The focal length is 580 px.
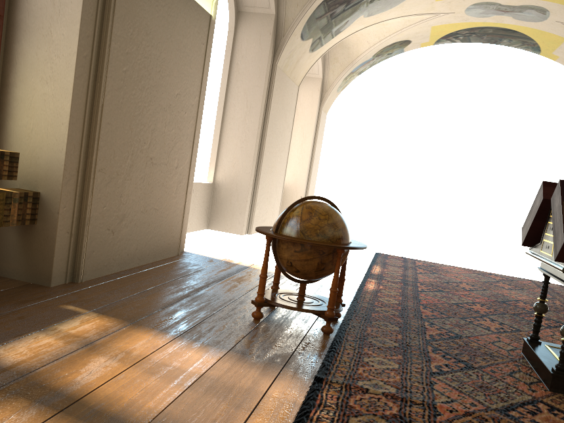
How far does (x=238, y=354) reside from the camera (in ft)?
16.7

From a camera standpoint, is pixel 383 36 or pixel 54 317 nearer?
pixel 54 317

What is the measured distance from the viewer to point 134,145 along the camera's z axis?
7.65 metres

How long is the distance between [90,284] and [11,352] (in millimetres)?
2500

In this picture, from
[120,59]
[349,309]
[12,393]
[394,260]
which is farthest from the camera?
[394,260]

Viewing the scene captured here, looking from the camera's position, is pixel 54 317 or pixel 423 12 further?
pixel 423 12

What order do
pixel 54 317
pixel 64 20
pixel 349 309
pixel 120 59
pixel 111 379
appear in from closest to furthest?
pixel 111 379
pixel 54 317
pixel 64 20
pixel 120 59
pixel 349 309

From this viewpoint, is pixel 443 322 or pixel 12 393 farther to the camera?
pixel 443 322

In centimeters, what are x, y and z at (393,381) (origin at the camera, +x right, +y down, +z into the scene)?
(96, 146, 497)

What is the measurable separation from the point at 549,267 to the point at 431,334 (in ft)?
4.98

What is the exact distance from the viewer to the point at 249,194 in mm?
14081

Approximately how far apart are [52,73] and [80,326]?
2.85 metres

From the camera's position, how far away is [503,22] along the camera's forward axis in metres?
19.3

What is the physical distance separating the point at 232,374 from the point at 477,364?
2717mm

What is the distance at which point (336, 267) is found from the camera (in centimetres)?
617

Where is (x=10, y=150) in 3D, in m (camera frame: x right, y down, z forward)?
(-3.02, -0.68, 6.42)

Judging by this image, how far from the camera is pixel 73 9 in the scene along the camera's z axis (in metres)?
6.21

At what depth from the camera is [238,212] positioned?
14.1 metres

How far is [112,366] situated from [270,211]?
476 inches

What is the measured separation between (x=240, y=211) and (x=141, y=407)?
10416 mm

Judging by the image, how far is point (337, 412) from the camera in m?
4.10

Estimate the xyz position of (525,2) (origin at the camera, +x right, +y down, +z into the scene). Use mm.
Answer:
(6971, -5980, 17166)

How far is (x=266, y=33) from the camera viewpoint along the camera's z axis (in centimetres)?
1379
